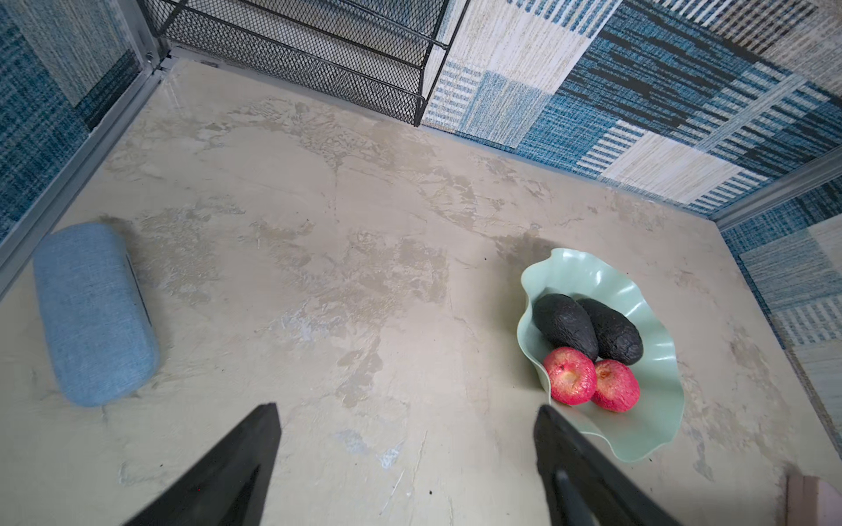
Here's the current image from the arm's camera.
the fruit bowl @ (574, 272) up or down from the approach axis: Down.
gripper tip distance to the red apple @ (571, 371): 315 mm.
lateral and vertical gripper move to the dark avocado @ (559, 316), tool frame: 199 mm right, 144 mm down.
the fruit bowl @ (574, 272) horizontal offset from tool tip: 243 mm right.
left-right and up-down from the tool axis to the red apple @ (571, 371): 192 mm right, 173 mm down.
